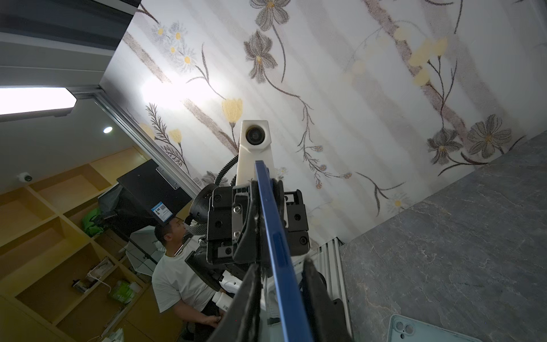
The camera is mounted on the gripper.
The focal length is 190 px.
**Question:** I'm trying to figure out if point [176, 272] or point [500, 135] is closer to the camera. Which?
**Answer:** Point [500, 135].

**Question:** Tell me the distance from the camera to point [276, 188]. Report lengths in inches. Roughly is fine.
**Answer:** About 5 inches.

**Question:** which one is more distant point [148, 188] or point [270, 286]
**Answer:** Point [148, 188].

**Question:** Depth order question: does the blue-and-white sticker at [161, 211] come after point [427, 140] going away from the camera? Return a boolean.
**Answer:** True

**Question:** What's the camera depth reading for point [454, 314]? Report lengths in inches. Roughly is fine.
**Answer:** About 14 inches.

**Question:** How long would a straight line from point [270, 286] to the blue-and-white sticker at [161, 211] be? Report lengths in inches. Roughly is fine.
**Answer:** About 32 inches.

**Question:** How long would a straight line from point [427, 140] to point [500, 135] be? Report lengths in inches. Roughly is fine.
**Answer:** About 7 inches.

